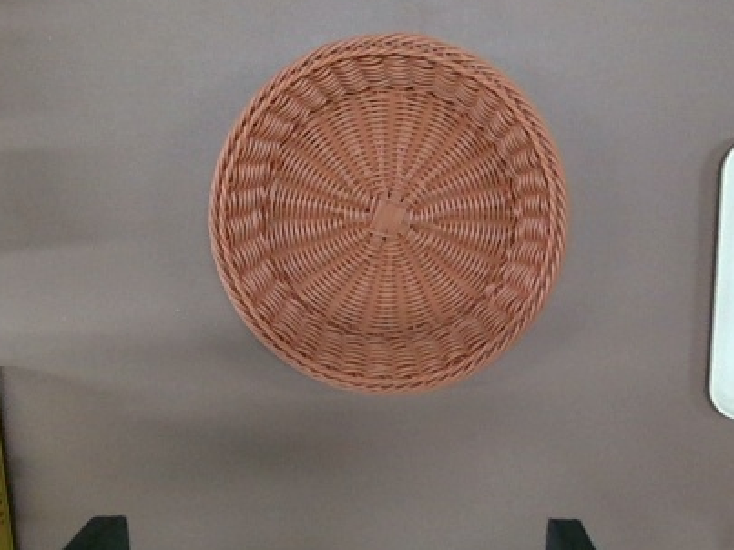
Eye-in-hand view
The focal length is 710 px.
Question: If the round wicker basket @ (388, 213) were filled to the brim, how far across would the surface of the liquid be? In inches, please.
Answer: Approximately 10.8 inches.

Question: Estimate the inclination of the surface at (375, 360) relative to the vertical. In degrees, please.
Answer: Approximately 41 deg.

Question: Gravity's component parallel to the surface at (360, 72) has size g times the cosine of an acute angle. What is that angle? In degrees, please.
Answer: Approximately 32 deg.

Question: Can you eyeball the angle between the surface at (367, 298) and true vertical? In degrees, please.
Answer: Approximately 89 deg.

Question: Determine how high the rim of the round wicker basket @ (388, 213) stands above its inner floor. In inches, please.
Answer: Approximately 1.8 inches.

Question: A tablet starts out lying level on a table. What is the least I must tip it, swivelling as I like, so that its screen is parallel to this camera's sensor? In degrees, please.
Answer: Approximately 9 deg.

